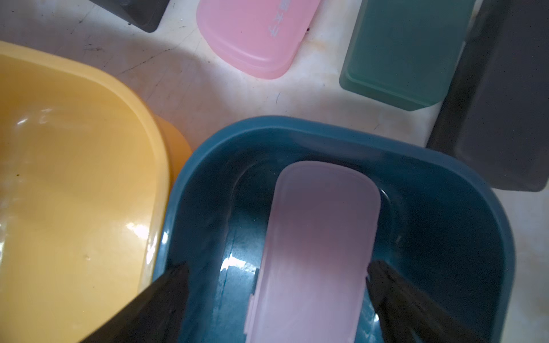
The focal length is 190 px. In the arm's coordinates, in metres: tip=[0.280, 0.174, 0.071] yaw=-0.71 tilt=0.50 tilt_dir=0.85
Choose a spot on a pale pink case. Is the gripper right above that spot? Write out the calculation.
Pale pink case: pixel (321, 237)
Spot straight below the gripper: (282, 247)
Gap right in the picture ~ 0.028 m
Gap up in the picture ~ 0.007 m
Picture right, in the arm's axes = (cos(yaw), sin(yaw)) = (cos(-0.71), sin(-0.71)) = (0.758, -0.652)
Picture up, in the arm's axes = (-sin(yaw), cos(yaw)) = (0.652, 0.758)
Move = gap right * picture right + gap up * picture up = 0.028 * (0.758, -0.652) + 0.007 * (0.652, 0.758) = (0.026, -0.013) m
New position = tip + move = (0.280, 0.174) + (0.026, -0.013) = (0.306, 0.161) m
Distance to move = sqrt(0.026**2 + (-0.013)**2) = 0.029 m
Lined up (within 0.02 m)? 0.029 >= 0.02, so no
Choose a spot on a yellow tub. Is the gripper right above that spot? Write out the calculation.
Yellow tub: pixel (74, 193)
Spot straight below the gripper: (282, 247)
Gap right in the picture ~ -0.168 m
Gap up in the picture ~ 0.034 m
Picture right, in the arm's axes = (cos(yaw), sin(yaw)) = (cos(-0.71), sin(-0.71)) = (0.758, -0.652)
Picture up, in the arm's axes = (-sin(yaw), cos(yaw)) = (0.652, 0.758)
Move = gap right * picture right + gap up * picture up = -0.168 * (0.758, -0.652) + 0.034 * (0.652, 0.758) = (-0.105, 0.135) m
New position = tip + move = (0.280, 0.174) + (-0.105, 0.135) = (0.175, 0.309) m
Distance to move = sqrt((-0.105)**2 + 0.135**2) = 0.171 m
Lined up (within 0.02 m)? 0.171 >= 0.02, so no
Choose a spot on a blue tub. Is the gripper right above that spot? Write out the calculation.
Blue tub: pixel (445, 208)
Spot straight below the gripper: (282, 247)
Gap right in the picture ~ 0.099 m
Gap up in the picture ~ 0.031 m
Picture right, in the arm's axes = (cos(yaw), sin(yaw)) = (cos(-0.71), sin(-0.71)) = (0.758, -0.652)
Picture up, in the arm's axes = (-sin(yaw), cos(yaw)) = (0.652, 0.758)
Move = gap right * picture right + gap up * picture up = 0.099 * (0.758, -0.652) + 0.031 * (0.652, 0.758) = (0.095, -0.041) m
New position = tip + move = (0.280, 0.174) + (0.095, -0.041) = (0.375, 0.133) m
Distance to move = sqrt(0.095**2 + (-0.041)**2) = 0.103 m
Lined up (within 0.02 m)? 0.103 >= 0.02, so no
